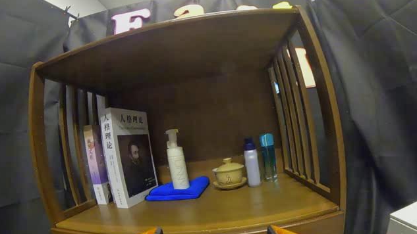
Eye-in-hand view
1. If you measured from the camera, how much farther would pixel <252, 91> be than the pump bottle at <177, 159> (mm)? No need to be exact.
116 millimetres
2. Need depth of pixel <231, 25> from the camera. Report lengths in mm. No need to be exact.
375 millimetres
3. The blue cloth at <172, 193> — depth (mm)? No need to be exact.
484 millimetres
4. how far away is the small lidded cup at <229, 173> from the camera in this shot
Report lengths in mm. No need to be exact.
507 millimetres
5. whether pixel <321, 3> is farther from the viewer than pixel <38, 159>
Write 1 for yes and 0 for no.
1
6. Would you say pixel <204, 25> sits under 520 millimetres away from the camera? Write 1 for yes and 0 for no.
1
7. farther from camera: pixel <190, 218> than pixel <346, 37>? Write 1 for yes and 0 for no.
0
